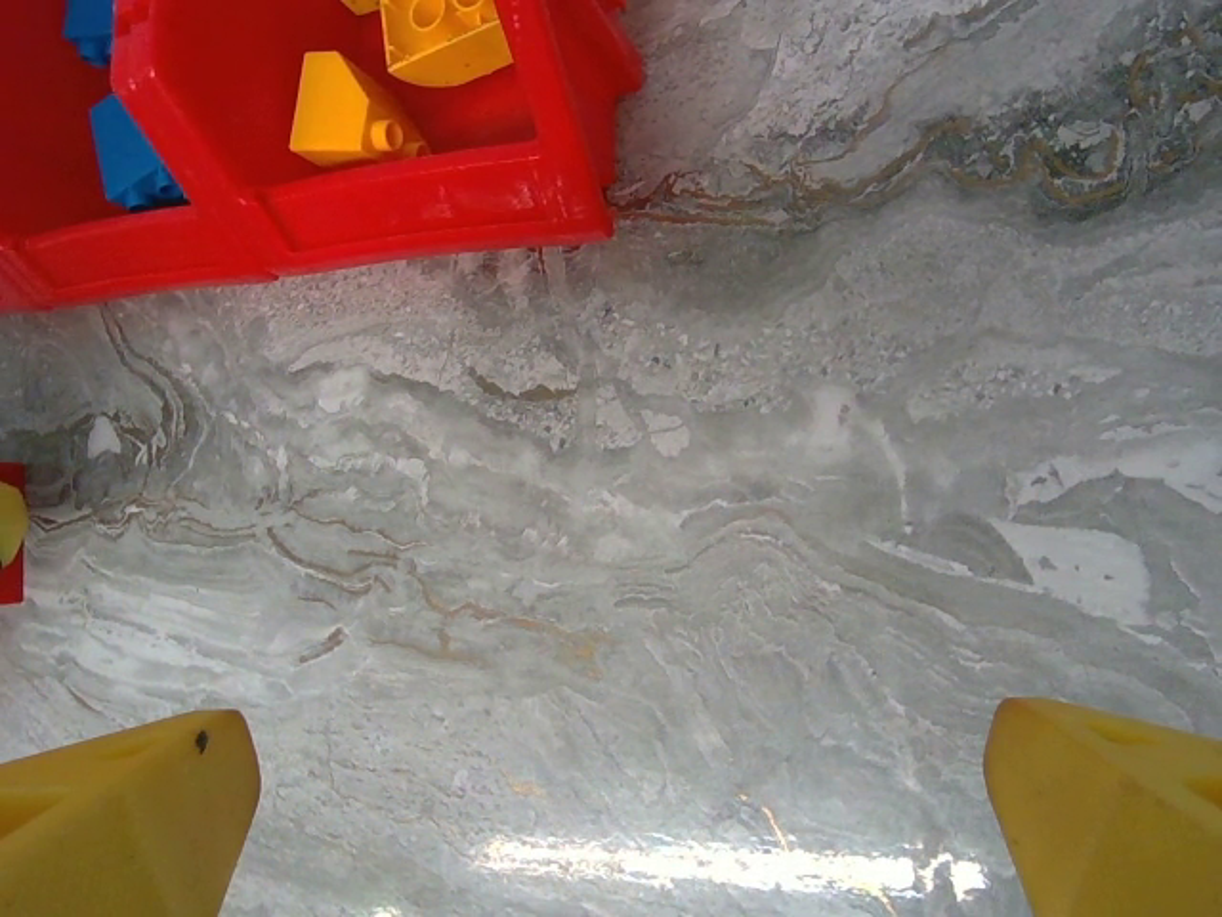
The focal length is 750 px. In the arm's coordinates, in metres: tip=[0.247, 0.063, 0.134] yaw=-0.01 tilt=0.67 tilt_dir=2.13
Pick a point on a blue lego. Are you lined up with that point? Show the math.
Blue lego: pixel (138, 182)
Spot straight below the gripper: (794, 630)
Offset right in the picture ~ -0.220 m
Offset up in the picture ~ 0.158 m
Picture right, in the arm's axes = (cos(yaw), sin(yaw)) = (cos(-0.01), sin(-0.01)) = (1.000, -0.010)
Picture up, in the arm's axes = (-sin(yaw), cos(yaw)) = (0.010, 1.000)
Move = offset right * picture right + offset up * picture up = -0.220 * (1.000, -0.010) + 0.158 * (0.010, 1.000) = (-0.218, 0.160) m
New position = tip + move = (0.247, 0.063) + (-0.218, 0.160) = (0.029, 0.223) m
Length of the move = sqrt((-0.218)**2 + 0.160**2) = 0.270 m
Lined up (within 0.02 m)? 0.270 >= 0.02, so no
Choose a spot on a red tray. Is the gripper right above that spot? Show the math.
Red tray: pixel (520, 170)
Spot straight below the gripper: (794, 630)
Offset right in the picture ~ -0.055 m
Offset up in the picture ~ 0.121 m
Picture right, in the arm's axes = (cos(yaw), sin(yaw)) = (cos(-0.01), sin(-0.01)) = (1.000, -0.010)
Picture up, in the arm's axes = (-sin(yaw), cos(yaw)) = (0.010, 1.000)
Move = offset right * picture right + offset up * picture up = -0.055 * (1.000, -0.010) + 0.121 * (0.010, 1.000) = (-0.054, 0.122) m
New position = tip + move = (0.247, 0.063) + (-0.054, 0.122) = (0.193, 0.185) m
Length of the move = sqrt((-0.054)**2 + 0.122**2) = 0.133 m
Lined up (within 0.02 m)? 0.133 >= 0.02, so no
